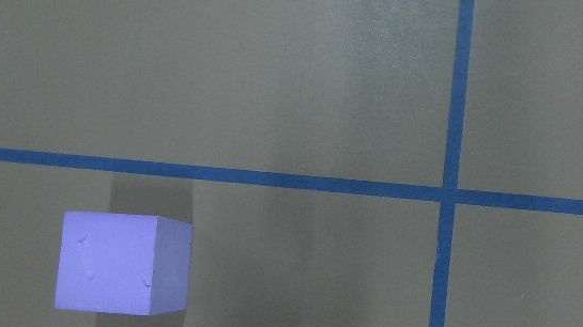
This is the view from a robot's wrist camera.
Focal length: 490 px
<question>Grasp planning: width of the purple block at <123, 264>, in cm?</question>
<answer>Roughly 8.3 cm.</answer>
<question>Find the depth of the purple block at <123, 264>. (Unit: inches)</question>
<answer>Maybe 11.9 in.</answer>
